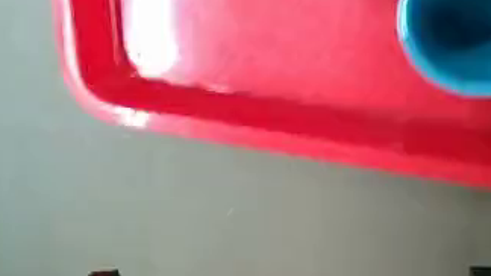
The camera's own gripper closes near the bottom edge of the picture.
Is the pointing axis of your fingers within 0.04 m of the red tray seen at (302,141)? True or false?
true
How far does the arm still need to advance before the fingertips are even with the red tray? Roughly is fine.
~0.21 m
